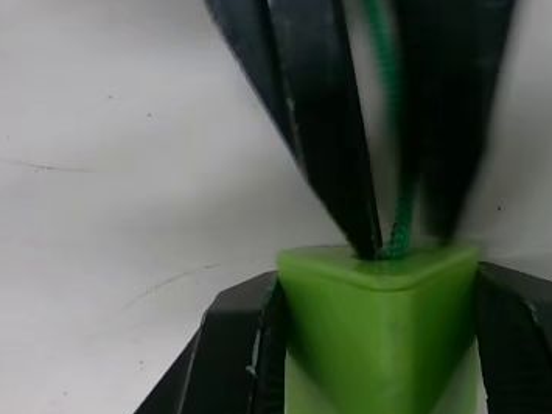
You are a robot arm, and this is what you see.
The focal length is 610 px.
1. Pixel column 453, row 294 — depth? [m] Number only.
0.084
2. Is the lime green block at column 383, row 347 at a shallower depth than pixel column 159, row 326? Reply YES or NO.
YES
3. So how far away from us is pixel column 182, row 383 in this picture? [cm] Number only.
6.7
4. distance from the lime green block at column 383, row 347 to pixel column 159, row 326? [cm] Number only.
4.3
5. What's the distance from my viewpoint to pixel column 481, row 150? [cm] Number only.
8.2
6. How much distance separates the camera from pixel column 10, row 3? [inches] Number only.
4.3
